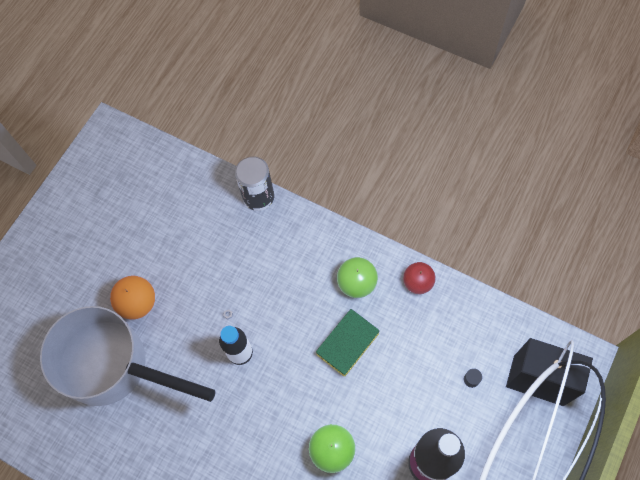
Which one's further back, the bottle located at (437, 455) or the can located at (255, 183)? can
Let's figure out how wide the can located at (255, 183) is. (in metres) Number only. 0.06
Edge to edge, how wide is the sponge, in metres? Number only. 0.07
Please estimate the real-world length of the sponge, taking its longest visible dimension. (in metres) Number only. 0.11
What distance is there between the pot located at (101, 359) and the sponge located at (347, 342), in metres? Number only. 0.47
